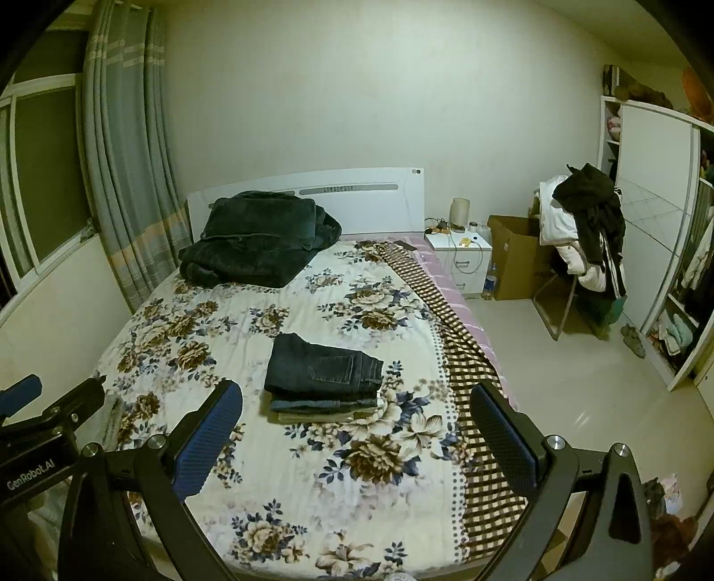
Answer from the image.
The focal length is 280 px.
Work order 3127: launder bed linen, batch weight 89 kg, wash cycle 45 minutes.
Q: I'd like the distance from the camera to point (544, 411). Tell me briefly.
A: Close to 1.11 meters.
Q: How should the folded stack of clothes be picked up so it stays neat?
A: Support it from underneath and keep it level.
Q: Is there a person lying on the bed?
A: No, nobody is lying on the bed.
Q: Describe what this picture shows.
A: A bedroom with a flower-patterned bed holding folded clothes and a dark bundled blanket, with a white nightstand, a chair piled with clothes and a white wardrobe beyond, and black gripper arms in the foreground.
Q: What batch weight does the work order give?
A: The work order gives a batch weight of 89 kg.
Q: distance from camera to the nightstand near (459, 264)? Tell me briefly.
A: Roughly 1.74 meters.
